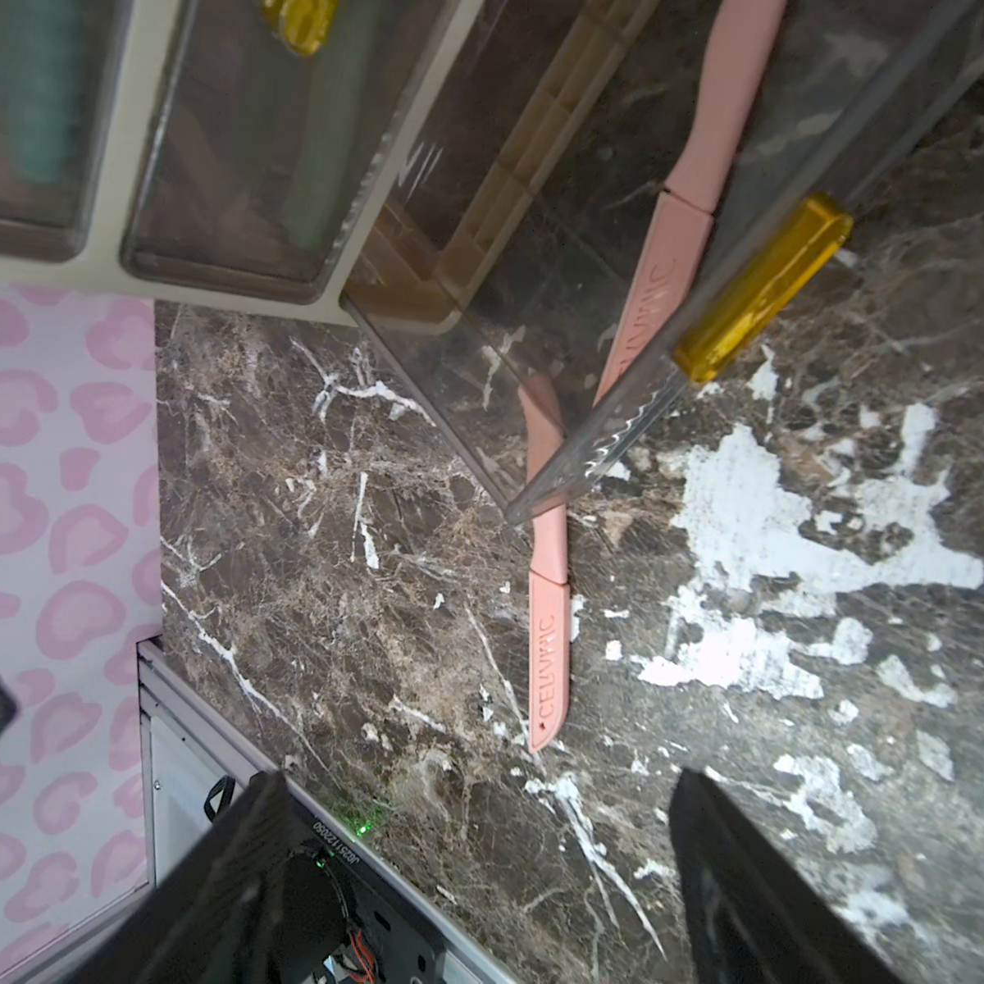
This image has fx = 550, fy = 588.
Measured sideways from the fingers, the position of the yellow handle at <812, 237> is 3.2 inches right.
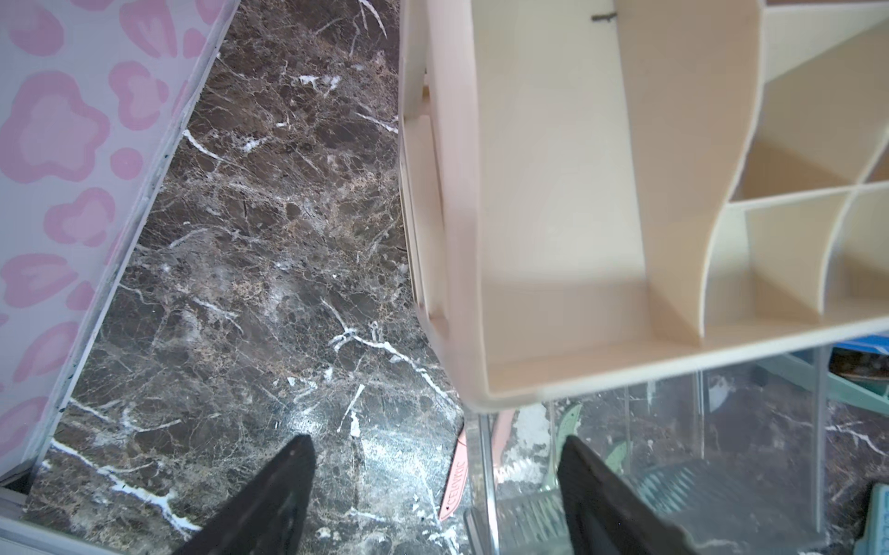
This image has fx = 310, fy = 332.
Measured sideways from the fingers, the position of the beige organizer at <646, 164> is 3.4 inches right.
